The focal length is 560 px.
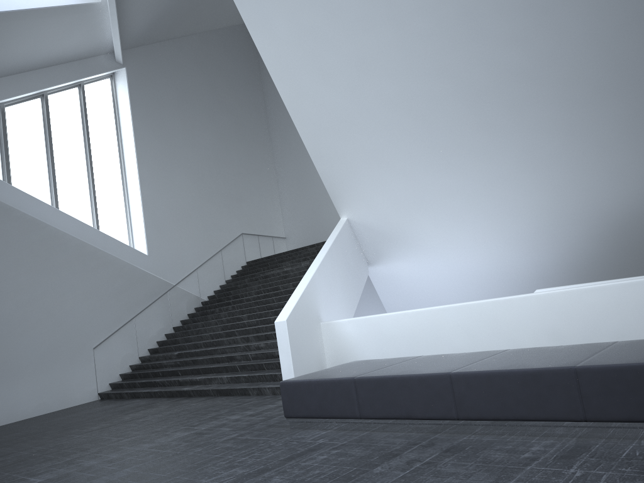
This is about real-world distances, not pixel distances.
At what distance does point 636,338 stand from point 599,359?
11.5 ft

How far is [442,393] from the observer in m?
5.27

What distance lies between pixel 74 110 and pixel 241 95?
8.58 meters

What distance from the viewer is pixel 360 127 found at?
1199cm

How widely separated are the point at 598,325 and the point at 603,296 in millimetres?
419

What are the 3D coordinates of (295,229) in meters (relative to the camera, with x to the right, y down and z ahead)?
(-1.12, -0.52, 23.83)

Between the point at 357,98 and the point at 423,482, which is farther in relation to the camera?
the point at 357,98

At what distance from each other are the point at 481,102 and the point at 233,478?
7.71 meters

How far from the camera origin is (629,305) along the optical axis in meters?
7.62

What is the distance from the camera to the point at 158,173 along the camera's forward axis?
17547 millimetres

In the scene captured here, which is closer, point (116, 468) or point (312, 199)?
point (116, 468)

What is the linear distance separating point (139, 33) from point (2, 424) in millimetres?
11665

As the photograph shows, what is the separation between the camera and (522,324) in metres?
8.60

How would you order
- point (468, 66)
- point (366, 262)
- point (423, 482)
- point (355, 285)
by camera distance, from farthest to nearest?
point (366, 262), point (355, 285), point (468, 66), point (423, 482)

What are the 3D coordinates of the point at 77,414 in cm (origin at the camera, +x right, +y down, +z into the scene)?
(-499, 354, 1139)

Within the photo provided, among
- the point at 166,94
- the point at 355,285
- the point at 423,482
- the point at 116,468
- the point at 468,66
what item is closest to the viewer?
the point at 423,482

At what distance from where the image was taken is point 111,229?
16.1 m

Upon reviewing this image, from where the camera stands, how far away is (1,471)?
22.2ft

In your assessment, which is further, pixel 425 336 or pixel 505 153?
pixel 505 153

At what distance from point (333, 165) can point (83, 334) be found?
7472mm

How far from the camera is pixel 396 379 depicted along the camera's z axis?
561cm

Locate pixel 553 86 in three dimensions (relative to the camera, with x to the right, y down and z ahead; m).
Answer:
(3.73, -2.50, 9.01)

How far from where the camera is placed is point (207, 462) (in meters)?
5.61
